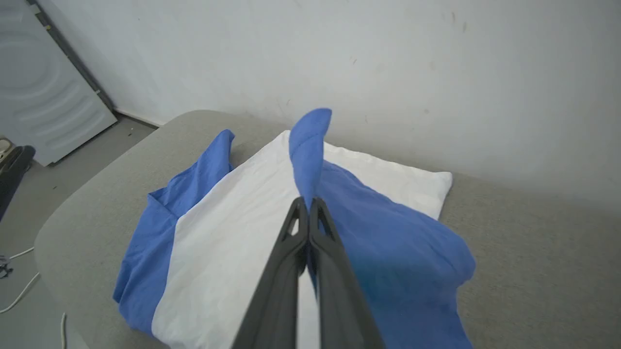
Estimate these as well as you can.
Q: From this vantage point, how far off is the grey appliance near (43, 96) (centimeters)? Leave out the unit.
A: 113.3
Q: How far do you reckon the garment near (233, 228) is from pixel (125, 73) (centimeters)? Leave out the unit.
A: 109.0
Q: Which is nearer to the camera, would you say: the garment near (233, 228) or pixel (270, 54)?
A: garment near (233, 228)
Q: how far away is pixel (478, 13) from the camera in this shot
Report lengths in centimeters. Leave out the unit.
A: 32.9
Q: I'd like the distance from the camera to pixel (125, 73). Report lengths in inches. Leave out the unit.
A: 40.3
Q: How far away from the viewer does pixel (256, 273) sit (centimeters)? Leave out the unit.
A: 31.3
